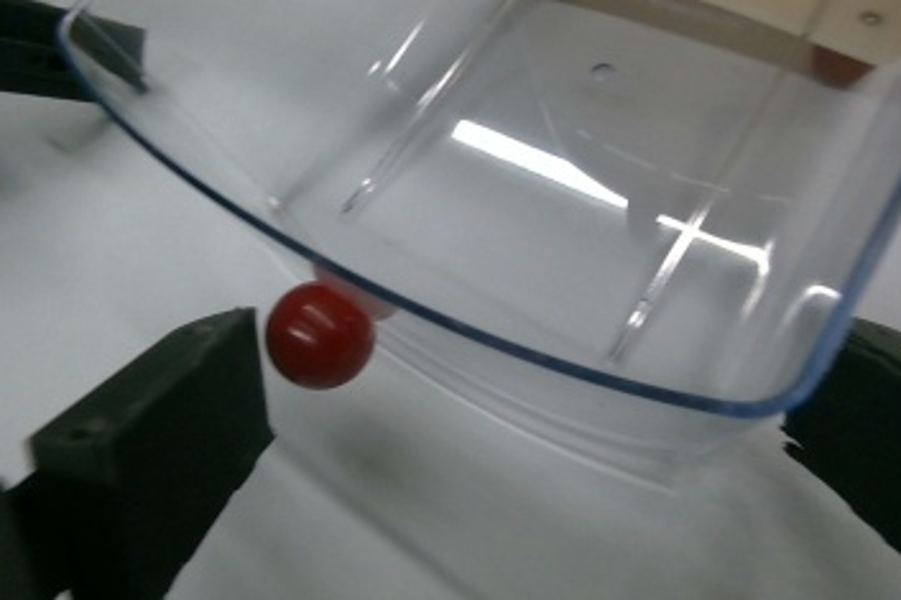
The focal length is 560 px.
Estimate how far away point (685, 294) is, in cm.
12.4
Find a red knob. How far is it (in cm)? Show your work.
Pixel: (320, 335)
Edge pixels: (275, 303), (358, 372)
Size in pixels = √((358 - 275)² + (372 - 303)²) = 108 px
True size ≈ 1.8 cm
Depth = focal length × true size / size in pixels = 560 × 1.8 / 108 = 9.3 cm
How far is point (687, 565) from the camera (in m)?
0.097
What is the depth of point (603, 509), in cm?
10.4
